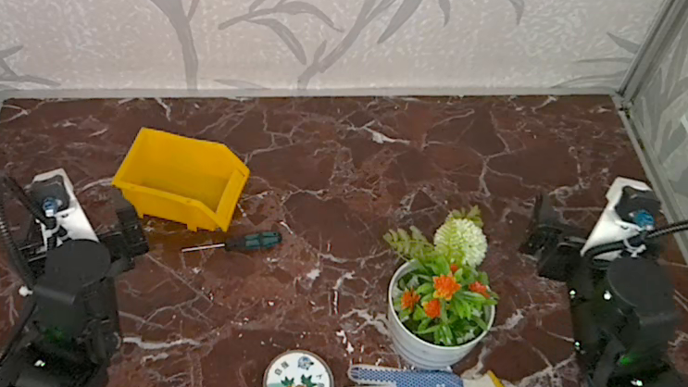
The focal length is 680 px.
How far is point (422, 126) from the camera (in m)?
1.203
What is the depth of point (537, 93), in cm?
126.6
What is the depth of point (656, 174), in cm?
118.2
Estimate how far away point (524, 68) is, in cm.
125.0
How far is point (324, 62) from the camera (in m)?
1.233
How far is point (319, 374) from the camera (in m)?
0.821
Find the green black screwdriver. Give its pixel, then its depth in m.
(256, 242), 1.016 m
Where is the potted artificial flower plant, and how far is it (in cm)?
(443, 308), 77.5 cm
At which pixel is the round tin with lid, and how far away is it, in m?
(298, 384), 0.811 m
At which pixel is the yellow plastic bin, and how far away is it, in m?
(194, 181), 1.068 m
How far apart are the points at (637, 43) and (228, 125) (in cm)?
73.5
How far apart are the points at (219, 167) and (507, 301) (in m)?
0.464
